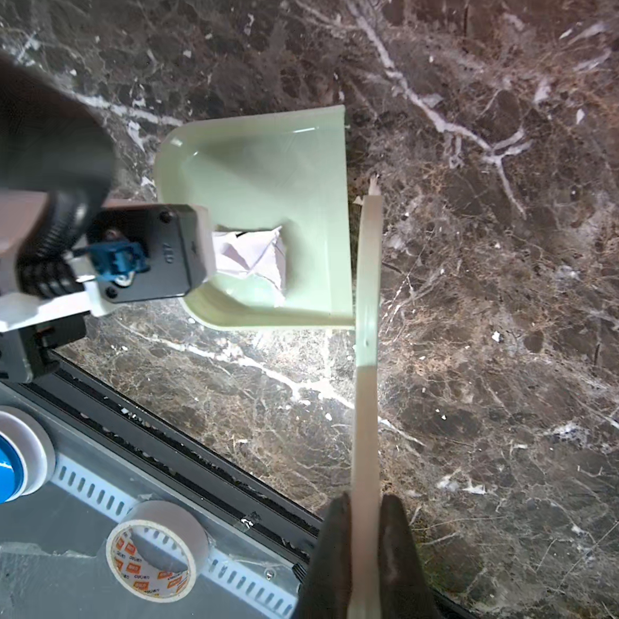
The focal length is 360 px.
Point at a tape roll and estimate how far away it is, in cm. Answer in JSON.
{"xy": [140, 567], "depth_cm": 36.4}
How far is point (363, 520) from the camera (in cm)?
8.1
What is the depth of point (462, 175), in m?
0.266
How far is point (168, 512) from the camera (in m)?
0.343
